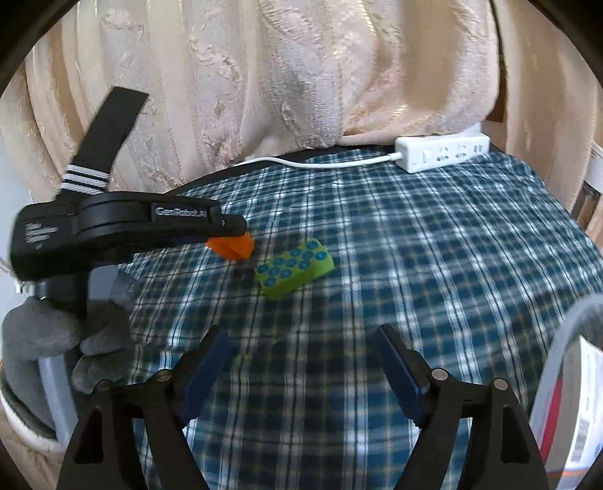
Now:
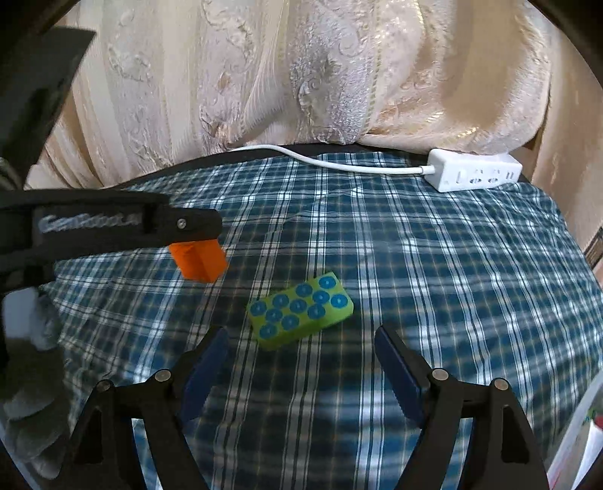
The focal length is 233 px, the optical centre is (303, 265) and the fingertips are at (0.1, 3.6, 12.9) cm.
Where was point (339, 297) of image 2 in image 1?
[321, 253]
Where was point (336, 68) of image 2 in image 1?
[306, 86]
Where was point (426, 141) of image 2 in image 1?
[392, 133]
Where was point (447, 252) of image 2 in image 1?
[414, 216]
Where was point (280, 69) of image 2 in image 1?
[263, 94]
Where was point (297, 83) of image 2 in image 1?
[279, 103]
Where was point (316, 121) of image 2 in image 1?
[299, 132]
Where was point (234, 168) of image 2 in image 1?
[238, 180]
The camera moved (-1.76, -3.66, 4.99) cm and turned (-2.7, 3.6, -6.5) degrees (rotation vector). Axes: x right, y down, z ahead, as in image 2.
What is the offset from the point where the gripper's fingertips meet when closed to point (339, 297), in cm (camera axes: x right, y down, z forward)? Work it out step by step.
Same point in image 1: (321, 253)
Lens distortion: small
Corrected for the turn = (321, 253) rotated by (2.7, -3.6, 6.5) degrees = (308, 243)
Disparity in y = 243 - 297 = -54 px
Pixels from centre = 243 - 265 = -22 px
Depth = (focal length × move down - pixels from centre × move ahead) / disparity = (233 × (-3.66) - (-22) × 4.99) / (-54) = (-852.78 - (-109.78)) / (-54) = -743 / (-54) = 13.8 cm
Right of the camera = (x - centre x) × depth / focal length = (339 - 303) × 13.8 / 233 = 2.1 cm
Down from the camera = (y - centre y) × depth / focal length = (297 - 265) × 13.8 / 233 = 1.9 cm
Offset = (right, down, depth) - fingertips = (2.1, 1.9, 13.8) - (0.1, 3.6, 12.9) = (2.0, -1.7, 0.9) cm
Would closing now pinch that exact spot? maybe
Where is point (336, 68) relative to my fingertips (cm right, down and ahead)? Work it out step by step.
Same point in image 1: (306, 86)
Lens distortion: too large to triangulate
Depth ≈ 17.3 cm
Right of the camera ≈ 3.4 cm
Down from the camera ≈ -20.1 cm
Offset = (right, down, depth) - fingertips = (3.4, -20.1, 17.3) - (0.1, 3.6, 12.9) = (3.3, -23.7, 4.4) cm
Would closing now pinch that exact spot? no
